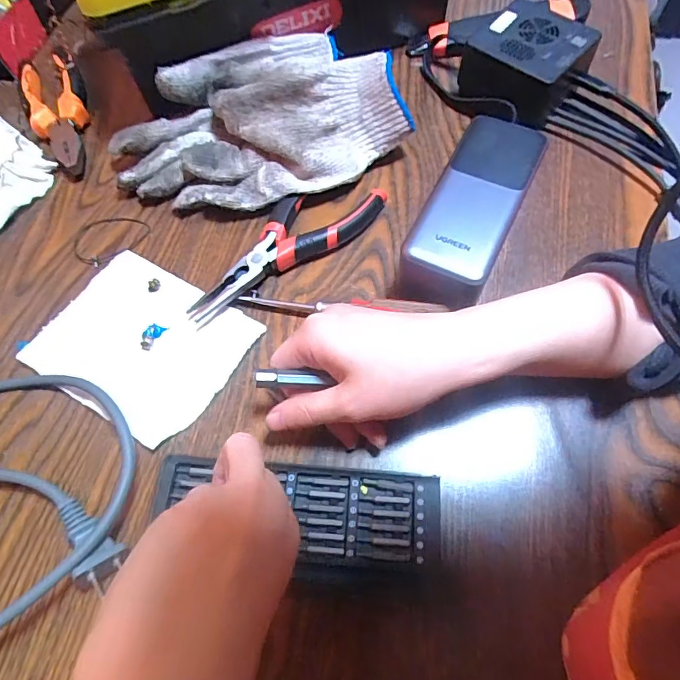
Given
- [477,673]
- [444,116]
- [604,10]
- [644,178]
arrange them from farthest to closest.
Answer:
[604,10] → [444,116] → [644,178] → [477,673]

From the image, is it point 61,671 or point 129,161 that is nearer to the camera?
point 61,671

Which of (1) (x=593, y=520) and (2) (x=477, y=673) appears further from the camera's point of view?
(1) (x=593, y=520)

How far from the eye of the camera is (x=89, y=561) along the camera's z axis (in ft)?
0.76

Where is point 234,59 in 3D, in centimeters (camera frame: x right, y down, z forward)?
(-8.2, -21.7, 36.0)

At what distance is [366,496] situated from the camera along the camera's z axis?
0.827 ft

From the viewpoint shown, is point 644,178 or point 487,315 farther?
point 644,178

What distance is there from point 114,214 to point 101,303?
8.2 centimetres

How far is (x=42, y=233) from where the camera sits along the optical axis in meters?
0.35

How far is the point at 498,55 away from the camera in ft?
1.14

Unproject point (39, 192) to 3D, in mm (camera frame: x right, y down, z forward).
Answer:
(-237, -116, 367)

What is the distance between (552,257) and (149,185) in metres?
0.30

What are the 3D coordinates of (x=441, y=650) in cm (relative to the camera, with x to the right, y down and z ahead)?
(5.1, 15.5, 23.3)

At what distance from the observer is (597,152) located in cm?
36.4

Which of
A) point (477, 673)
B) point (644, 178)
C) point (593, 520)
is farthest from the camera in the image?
point (644, 178)

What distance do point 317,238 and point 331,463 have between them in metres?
0.15

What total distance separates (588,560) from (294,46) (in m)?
0.41

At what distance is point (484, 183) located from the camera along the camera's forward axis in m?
0.29

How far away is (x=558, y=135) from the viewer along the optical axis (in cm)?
37.5

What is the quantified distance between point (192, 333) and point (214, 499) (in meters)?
0.15

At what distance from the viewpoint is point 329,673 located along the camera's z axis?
0.23 metres

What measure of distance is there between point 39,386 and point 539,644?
1.051ft

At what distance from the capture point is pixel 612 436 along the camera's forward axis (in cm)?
27.2
